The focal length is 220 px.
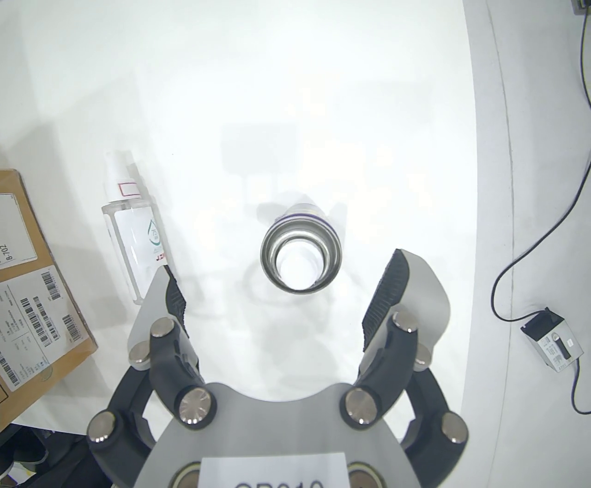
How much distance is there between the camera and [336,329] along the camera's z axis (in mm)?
240

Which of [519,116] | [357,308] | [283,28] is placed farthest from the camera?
[519,116]

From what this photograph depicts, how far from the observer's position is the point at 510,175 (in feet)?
2.297

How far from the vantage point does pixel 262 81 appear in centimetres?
18.1

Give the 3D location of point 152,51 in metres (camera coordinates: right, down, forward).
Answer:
(-0.120, -0.163, 0.181)

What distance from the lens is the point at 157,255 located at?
209 millimetres

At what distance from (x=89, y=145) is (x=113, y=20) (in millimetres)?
115

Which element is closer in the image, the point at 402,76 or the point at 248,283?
the point at 402,76

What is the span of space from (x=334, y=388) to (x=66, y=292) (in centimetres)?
34.5

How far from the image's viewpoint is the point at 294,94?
18.2 centimetres

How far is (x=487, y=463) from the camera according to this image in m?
1.016

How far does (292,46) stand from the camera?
17.2cm

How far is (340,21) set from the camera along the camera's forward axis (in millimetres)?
164

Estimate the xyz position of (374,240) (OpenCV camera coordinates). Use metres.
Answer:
(0.078, 0.001, 0.210)

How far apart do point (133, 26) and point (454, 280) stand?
373 millimetres

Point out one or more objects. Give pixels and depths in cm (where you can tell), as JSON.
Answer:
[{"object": "adapter", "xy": [551, 344]}, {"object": "upright metal cup", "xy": [302, 252], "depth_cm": 10.5}, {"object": "clear spray bottle", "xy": [132, 230]}]

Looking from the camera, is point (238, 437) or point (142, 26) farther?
point (142, 26)

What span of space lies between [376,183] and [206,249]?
17.4cm
